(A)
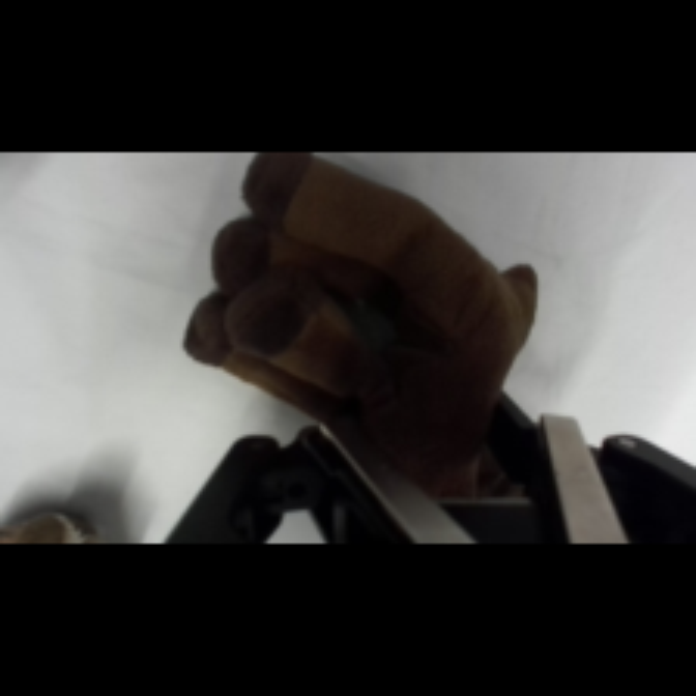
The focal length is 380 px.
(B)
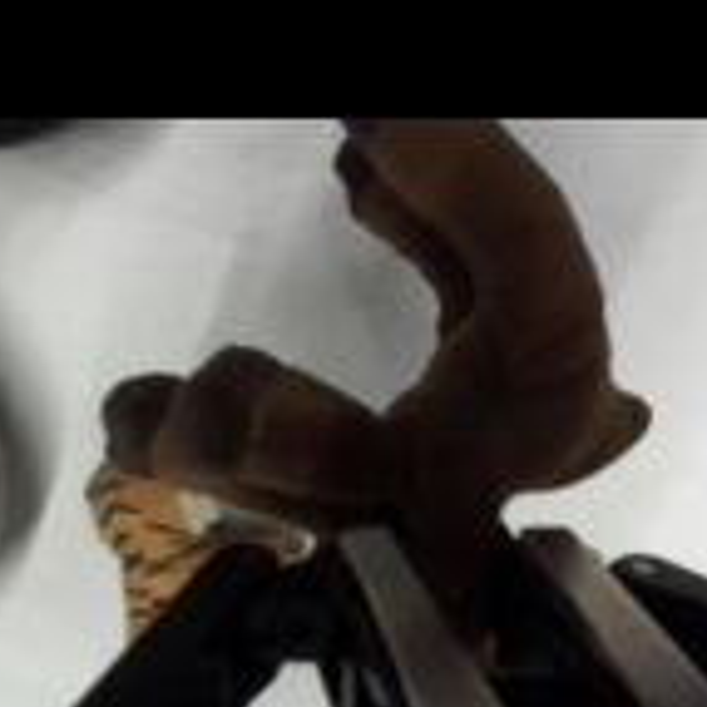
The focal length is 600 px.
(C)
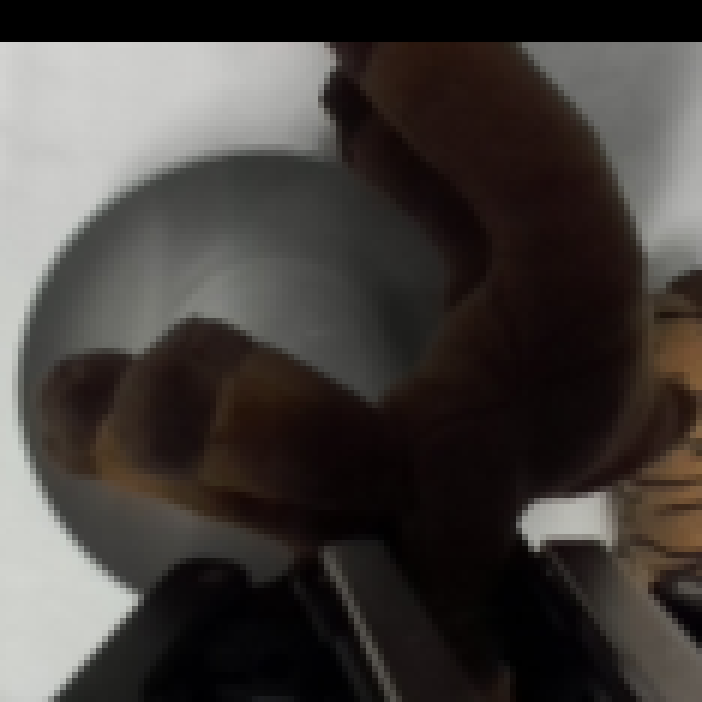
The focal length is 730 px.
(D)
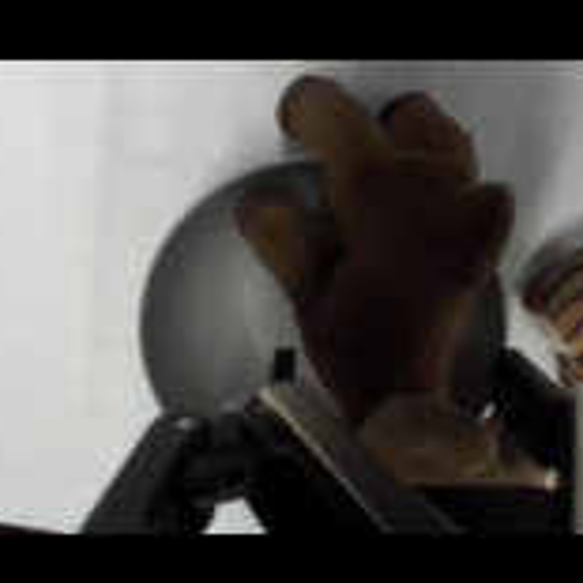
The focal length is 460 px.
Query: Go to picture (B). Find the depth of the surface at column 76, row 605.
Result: 29.7 centimeters
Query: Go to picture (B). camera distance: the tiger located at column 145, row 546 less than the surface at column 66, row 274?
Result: yes
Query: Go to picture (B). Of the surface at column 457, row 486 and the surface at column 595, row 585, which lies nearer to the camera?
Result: the surface at column 595, row 585
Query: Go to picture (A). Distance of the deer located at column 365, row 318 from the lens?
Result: 12.3 centimeters
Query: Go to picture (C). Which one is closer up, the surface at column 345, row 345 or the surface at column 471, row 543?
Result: the surface at column 471, row 543
